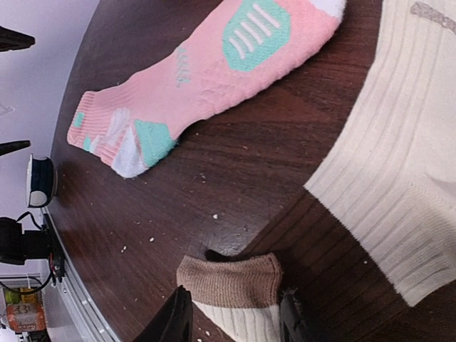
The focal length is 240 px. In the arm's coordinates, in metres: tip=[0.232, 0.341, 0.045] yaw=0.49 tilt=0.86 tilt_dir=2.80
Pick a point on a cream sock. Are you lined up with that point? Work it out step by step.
Cream sock: pixel (385, 179)
Where the gripper would land if lowered vertically: (259, 287)
Gap right in the image ~ 0.057 m
Gap up in the image ~ 0.048 m
Image right, in the arm's axes = (cos(yaw), sin(yaw)) = (cos(0.49), sin(0.49)) = (0.882, 0.471)
Image up, in the arm's axes = (-sin(yaw), cos(yaw)) = (-0.471, 0.882)
Move = gap right * image right + gap up * image up = 0.057 * (0.882, 0.471) + 0.048 * (-0.471, 0.882) = (0.028, 0.069) m
Target = tip + move = (0.232, 0.341) + (0.028, 0.069) = (0.260, 0.410) m
Length of the move = sqrt(0.028**2 + 0.069**2) = 0.074 m
Lined up (within 0.02 m)? 0.074 >= 0.02, so no
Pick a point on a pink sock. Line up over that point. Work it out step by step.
Pink sock: pixel (251, 42)
Where the gripper would land if lowered vertically: (259, 287)
Gap right in the image ~ 0.000 m
Gap up in the image ~ 0.136 m
Image right, in the arm's axes = (cos(yaw), sin(yaw)) = (cos(0.49), sin(0.49)) = (0.882, 0.471)
Image up, in the arm's axes = (-sin(yaw), cos(yaw)) = (-0.471, 0.882)
Move = gap right * image right + gap up * image up = 0.000 * (0.882, 0.471) + 0.136 * (-0.471, 0.882) = (-0.064, 0.120) m
Target = tip + move = (0.232, 0.341) + (-0.064, 0.120) = (0.168, 0.461) m
Length of the move = sqrt((-0.064)**2 + 0.120**2) = 0.136 m
Lined up before the move (within 0.02 m)? 0.136 >= 0.02, so no
